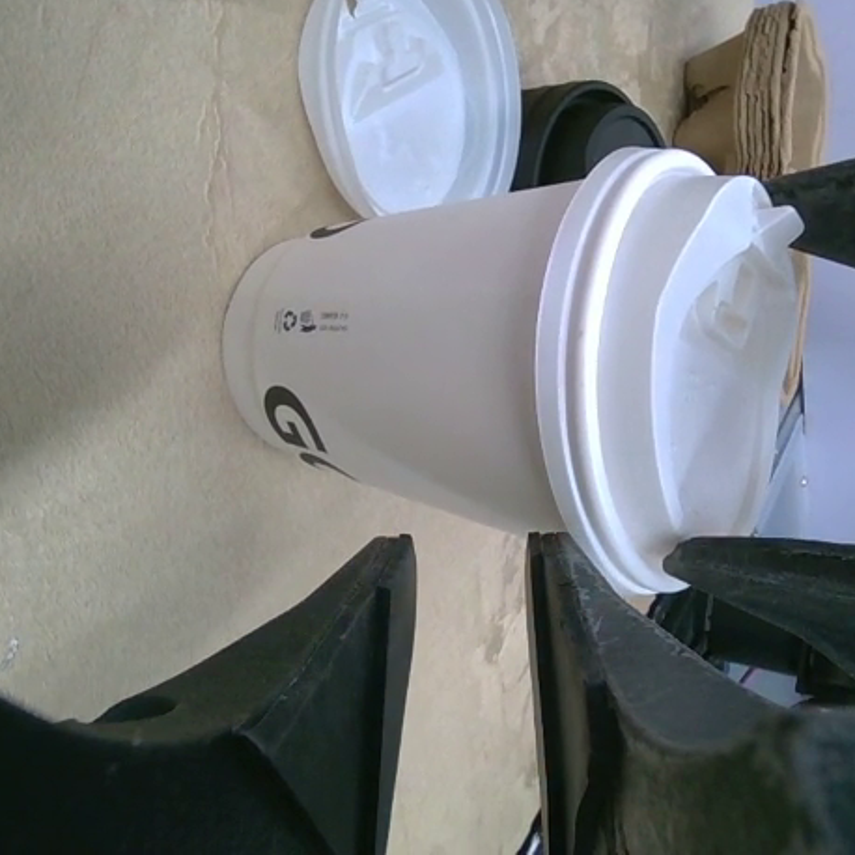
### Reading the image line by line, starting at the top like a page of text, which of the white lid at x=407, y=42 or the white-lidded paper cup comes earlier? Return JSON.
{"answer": "the white lid"}

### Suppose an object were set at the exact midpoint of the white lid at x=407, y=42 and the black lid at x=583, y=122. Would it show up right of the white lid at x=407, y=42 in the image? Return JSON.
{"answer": "yes"}

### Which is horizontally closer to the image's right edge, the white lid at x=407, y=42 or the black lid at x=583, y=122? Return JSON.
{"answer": "the black lid"}

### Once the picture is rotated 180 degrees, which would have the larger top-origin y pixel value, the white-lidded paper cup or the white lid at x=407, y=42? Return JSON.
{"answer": "the white lid"}

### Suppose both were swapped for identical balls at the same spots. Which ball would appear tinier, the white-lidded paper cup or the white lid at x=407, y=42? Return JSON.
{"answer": "the white lid"}

